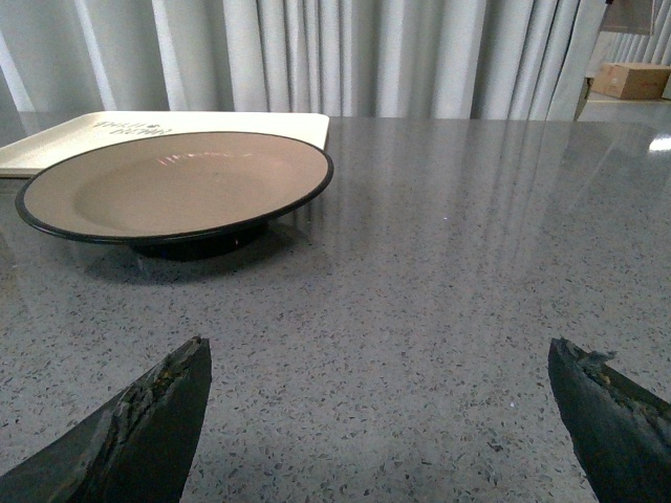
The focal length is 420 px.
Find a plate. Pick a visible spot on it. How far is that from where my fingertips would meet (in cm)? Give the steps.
Where the fingertips would meet: pixel (368, 350), depth: about 10.0 cm
Plate: pixel (173, 183), depth: about 38.4 cm
Ahead = object depth - fingertip depth = 38.4 - 10.0 = 28.4 cm
Right of the fingertips: about -15.8 cm
Down from the fingertips: about -9.0 cm
Total distance = sqrt(ahead^2 + right^2 + down^2) = sqrt(28.4^2 + (-15.8)^2 + (-9.0)^2) = 33.7 cm
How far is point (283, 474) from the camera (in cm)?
16.6
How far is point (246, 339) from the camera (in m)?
0.235
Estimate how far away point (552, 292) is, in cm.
27.3
